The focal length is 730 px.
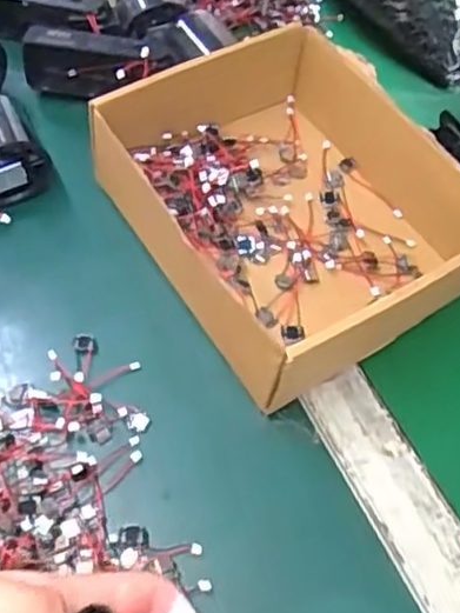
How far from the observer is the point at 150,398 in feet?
1.43

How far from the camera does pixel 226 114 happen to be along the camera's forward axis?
521 millimetres

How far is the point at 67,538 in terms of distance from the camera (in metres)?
0.40

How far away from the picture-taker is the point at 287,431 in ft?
1.40

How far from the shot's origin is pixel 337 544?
0.40 meters

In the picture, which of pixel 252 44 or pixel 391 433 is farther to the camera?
pixel 252 44

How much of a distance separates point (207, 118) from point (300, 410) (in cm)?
21.4

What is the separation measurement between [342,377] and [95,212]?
0.20 m

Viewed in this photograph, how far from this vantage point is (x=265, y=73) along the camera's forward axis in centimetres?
50.8

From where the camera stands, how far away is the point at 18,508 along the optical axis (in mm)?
399

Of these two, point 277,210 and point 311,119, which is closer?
point 277,210

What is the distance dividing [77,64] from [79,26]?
0.03 metres

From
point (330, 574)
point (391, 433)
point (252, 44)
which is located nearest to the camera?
point (330, 574)

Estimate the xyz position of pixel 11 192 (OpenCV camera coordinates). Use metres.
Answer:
(-0.147, -0.077, 0.486)

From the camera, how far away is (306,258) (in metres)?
0.47

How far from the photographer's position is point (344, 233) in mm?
489

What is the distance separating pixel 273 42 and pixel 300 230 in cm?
13.2

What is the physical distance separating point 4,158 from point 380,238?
251 mm

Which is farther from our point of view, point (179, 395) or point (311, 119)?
point (311, 119)

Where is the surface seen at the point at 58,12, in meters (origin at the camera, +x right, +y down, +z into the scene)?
(-0.131, -0.223, 0.532)

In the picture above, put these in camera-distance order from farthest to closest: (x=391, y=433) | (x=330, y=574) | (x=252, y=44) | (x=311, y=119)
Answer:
(x=311, y=119), (x=252, y=44), (x=391, y=433), (x=330, y=574)

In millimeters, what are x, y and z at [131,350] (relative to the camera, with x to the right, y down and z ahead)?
(-59, 24, 445)

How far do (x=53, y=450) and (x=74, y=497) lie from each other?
2.8 centimetres
